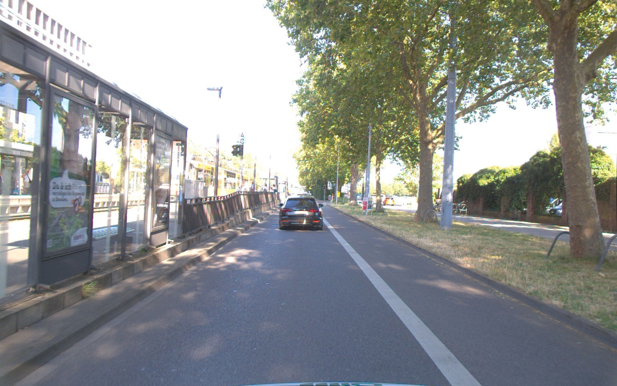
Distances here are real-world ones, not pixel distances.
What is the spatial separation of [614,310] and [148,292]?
6.32 m

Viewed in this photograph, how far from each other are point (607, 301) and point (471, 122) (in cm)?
3053

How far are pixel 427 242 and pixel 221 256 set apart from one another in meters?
6.45

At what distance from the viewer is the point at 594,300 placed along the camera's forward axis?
7116mm

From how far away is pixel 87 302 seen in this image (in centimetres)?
633

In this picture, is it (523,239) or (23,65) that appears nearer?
(23,65)

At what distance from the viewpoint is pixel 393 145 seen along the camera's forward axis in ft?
131

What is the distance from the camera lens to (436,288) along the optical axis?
27.7ft

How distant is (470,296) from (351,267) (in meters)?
3.20

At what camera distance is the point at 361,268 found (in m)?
10.5

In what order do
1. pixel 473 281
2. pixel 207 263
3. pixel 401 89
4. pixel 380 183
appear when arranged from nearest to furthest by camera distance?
pixel 473 281 < pixel 207 263 < pixel 401 89 < pixel 380 183

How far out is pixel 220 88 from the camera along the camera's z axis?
18351 millimetres

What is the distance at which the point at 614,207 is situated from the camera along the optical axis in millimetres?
25392

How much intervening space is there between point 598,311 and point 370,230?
49.9 ft

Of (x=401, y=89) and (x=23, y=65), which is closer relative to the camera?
(x=23, y=65)

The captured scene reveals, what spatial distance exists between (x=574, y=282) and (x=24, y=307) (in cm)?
800

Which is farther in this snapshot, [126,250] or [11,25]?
[126,250]

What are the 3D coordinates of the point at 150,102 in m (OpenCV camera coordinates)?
(-3.37, -1.71, 10.69)

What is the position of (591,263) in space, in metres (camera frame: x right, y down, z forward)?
(5.91, 1.49, 11.03)

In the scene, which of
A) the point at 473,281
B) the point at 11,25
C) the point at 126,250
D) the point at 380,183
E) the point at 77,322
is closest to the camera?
the point at 11,25

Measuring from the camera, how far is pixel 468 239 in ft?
55.3

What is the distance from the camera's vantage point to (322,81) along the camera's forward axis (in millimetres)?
30642

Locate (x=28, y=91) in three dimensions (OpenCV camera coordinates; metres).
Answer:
(-4.53, -1.49, 8.24)
